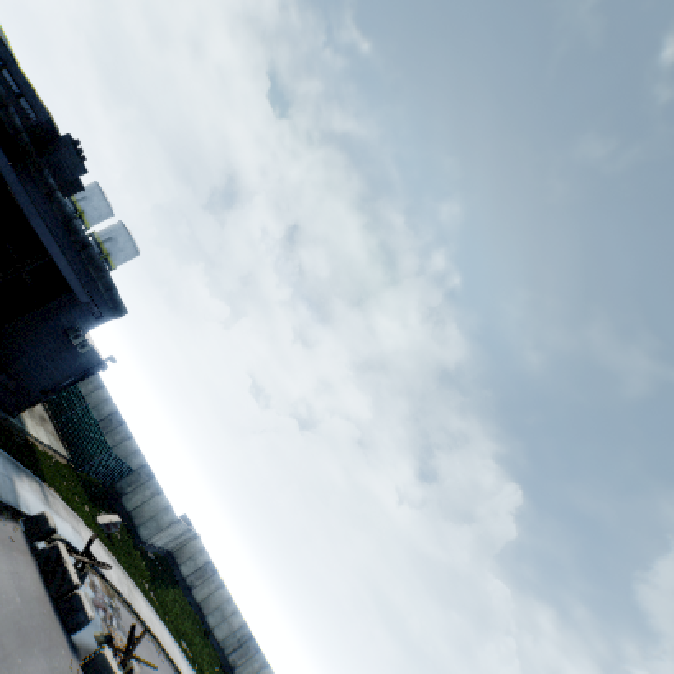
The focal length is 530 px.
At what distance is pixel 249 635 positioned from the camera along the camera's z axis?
44.9 meters

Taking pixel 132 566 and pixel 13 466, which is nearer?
pixel 13 466

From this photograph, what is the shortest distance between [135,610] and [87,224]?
42722mm

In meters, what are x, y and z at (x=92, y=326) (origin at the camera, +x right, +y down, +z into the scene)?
(-11.76, -0.52, 23.77)

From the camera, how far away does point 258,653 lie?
4439 cm

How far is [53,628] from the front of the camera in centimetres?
1590

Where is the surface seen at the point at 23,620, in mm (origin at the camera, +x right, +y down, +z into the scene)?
(-9230, 8275, 14273)

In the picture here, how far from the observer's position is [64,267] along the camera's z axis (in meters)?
18.3

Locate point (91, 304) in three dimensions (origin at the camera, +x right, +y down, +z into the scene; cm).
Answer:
(-1130, -146, 2268)

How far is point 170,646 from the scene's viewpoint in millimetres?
29060

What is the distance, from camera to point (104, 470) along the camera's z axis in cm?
3377

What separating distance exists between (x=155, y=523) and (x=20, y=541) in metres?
20.2

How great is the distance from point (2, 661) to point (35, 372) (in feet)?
48.3

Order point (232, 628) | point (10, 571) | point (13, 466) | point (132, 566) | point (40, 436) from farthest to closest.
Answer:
point (232, 628) > point (132, 566) > point (40, 436) > point (13, 466) > point (10, 571)

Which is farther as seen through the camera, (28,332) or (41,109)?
(41,109)

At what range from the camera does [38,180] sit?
2269 centimetres

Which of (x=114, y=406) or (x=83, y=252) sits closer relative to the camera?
(x=83, y=252)

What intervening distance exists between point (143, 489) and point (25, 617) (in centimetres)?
2335

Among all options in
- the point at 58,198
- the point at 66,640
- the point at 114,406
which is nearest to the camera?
the point at 66,640

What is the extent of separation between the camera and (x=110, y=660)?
54.8ft

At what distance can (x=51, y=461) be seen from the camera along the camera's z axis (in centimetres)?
2667

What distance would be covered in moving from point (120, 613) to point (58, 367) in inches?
484

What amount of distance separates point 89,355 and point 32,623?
13.8 meters
